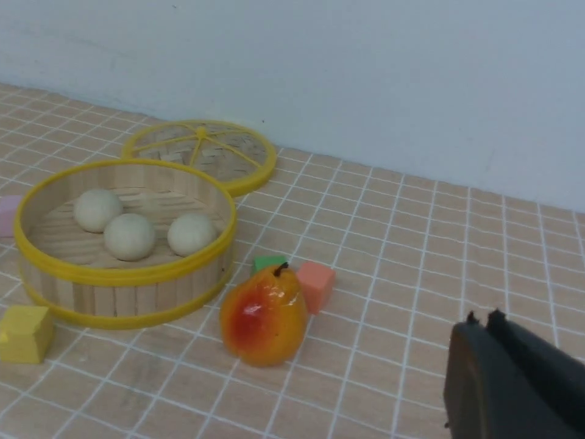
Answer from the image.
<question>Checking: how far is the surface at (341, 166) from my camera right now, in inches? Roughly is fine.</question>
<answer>34 inches.</answer>
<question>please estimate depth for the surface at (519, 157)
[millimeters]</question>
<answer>795 millimeters.</answer>
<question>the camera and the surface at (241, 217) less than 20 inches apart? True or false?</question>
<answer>False.</answer>
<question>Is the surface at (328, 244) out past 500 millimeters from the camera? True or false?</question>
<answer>True.</answer>
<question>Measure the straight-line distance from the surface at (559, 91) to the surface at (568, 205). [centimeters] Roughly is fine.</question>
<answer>17 centimeters.</answer>
